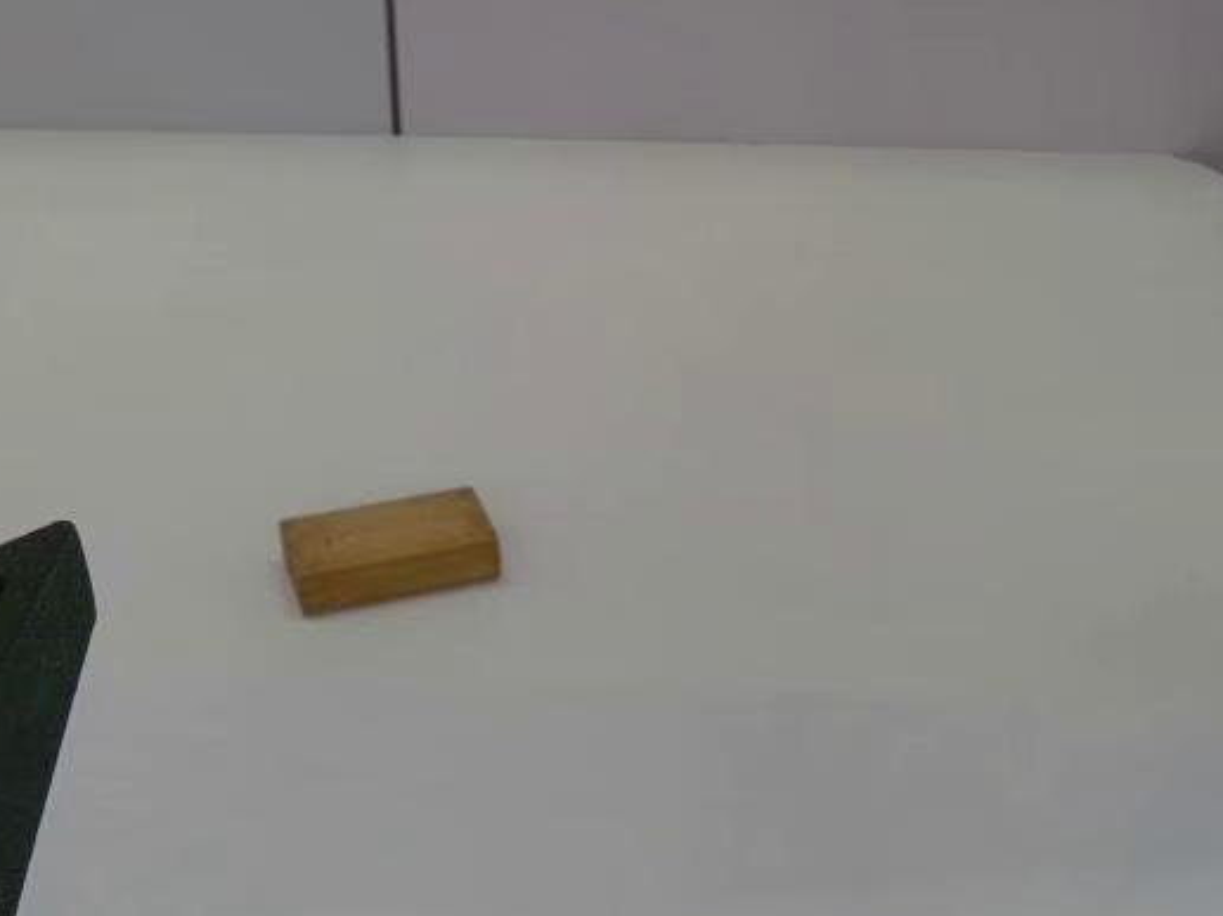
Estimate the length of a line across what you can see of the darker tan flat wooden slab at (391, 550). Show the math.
Real span ≈ 6.2 cm
Edge pixels: (287, 570), (494, 532)
Span in the image = sqrt((494 - 287)^2 + (570 - 532)^2) = 210 px
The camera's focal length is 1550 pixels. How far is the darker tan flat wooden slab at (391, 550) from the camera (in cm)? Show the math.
Depth = focal length * real span / span in the image = 1550 * 6.2 / 210 = 45.8 cm
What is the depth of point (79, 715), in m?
0.422
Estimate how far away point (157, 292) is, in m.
0.587
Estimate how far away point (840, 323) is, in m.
0.573
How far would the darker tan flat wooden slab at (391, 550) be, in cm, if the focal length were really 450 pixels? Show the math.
Depth = focal length * real span / span in the image = 450 * 6.2 / 210 = 13.3 cm
